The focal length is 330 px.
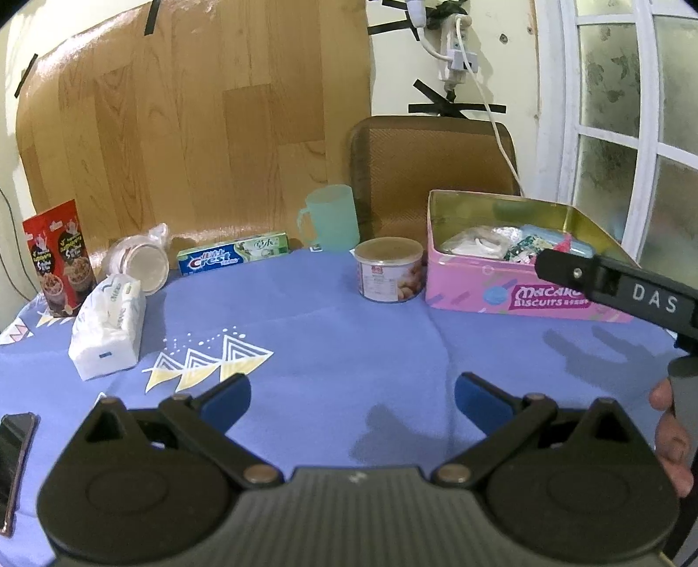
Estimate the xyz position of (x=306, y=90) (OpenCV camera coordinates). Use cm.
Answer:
(-7.7, -34.1, 50.1)

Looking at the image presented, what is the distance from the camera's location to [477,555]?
0.109ft

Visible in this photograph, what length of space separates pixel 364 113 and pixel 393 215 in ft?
0.668

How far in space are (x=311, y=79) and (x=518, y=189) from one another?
47.5 cm

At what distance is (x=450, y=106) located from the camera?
55.6 cm

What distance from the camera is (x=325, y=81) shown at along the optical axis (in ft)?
1.634

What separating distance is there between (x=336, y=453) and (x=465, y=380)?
136 millimetres

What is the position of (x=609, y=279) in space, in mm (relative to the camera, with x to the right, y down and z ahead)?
(121, -3, 117)

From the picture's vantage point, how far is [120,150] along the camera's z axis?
18.51 inches

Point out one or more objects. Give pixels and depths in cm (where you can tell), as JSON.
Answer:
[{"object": "Crest toothpaste box", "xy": [233, 253], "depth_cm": 52.9}, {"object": "blue tablecloth", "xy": [349, 332], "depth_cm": 34.0}, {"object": "red snack box", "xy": [60, 257]}, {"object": "green plastic mug", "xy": [329, 218], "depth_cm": 52.7}, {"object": "small round can", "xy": [389, 269], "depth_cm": 36.7}, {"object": "white tissue pack", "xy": [110, 332], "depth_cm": 27.9}]

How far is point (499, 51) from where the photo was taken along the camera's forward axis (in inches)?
20.25

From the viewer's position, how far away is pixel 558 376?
0.840 ft

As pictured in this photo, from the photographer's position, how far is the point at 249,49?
1.447 feet

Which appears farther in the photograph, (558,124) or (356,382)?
(558,124)

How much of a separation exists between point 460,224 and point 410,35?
39.1 cm

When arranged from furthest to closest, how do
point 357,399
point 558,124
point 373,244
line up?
point 558,124 → point 373,244 → point 357,399

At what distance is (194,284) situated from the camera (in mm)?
471

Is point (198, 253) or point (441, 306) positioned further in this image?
point (198, 253)
